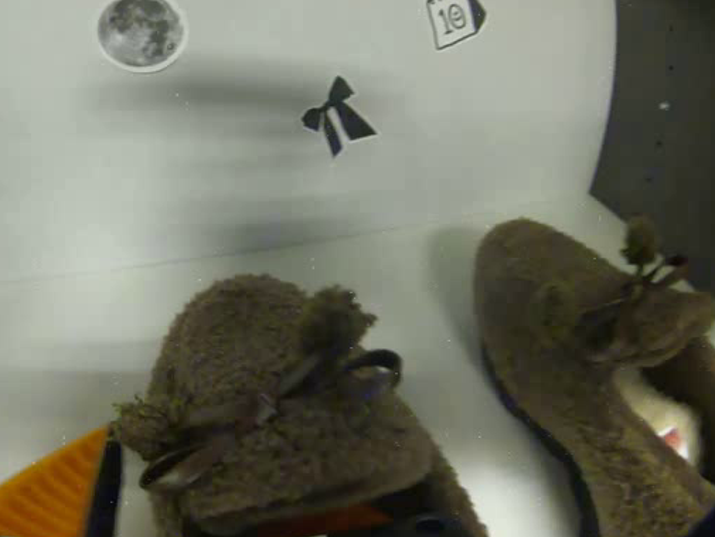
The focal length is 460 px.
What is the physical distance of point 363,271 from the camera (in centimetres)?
27.0

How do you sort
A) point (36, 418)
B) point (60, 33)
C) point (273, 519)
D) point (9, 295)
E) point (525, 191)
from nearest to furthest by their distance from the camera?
point (273, 519) < point (60, 33) < point (36, 418) < point (9, 295) < point (525, 191)

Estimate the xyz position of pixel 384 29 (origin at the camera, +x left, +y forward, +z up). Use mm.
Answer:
(-24, 192, 126)

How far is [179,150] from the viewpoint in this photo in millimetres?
196

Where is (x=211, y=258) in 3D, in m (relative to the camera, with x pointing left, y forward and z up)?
(0.083, 0.250, 0.006)

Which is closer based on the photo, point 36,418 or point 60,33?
point 60,33

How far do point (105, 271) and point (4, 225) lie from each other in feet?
0.22

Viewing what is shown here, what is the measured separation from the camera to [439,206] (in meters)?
0.30

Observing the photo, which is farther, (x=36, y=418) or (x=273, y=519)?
(x=36, y=418)

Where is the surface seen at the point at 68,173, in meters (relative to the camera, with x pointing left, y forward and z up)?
(0.135, 0.179, 0.052)

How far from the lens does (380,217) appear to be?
280 mm

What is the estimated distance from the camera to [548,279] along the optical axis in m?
0.19

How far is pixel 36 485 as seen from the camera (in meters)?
0.08

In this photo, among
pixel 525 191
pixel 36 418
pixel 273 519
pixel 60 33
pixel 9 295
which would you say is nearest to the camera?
pixel 273 519

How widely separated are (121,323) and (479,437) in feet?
0.65

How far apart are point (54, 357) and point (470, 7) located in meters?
0.31

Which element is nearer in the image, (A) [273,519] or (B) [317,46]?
(A) [273,519]

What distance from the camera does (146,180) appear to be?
0.20m

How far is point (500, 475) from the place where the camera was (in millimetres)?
184

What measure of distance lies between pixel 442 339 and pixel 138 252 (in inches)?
7.03

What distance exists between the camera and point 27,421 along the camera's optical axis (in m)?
0.16

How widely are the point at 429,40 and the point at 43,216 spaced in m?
0.23

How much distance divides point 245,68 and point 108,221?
116 mm
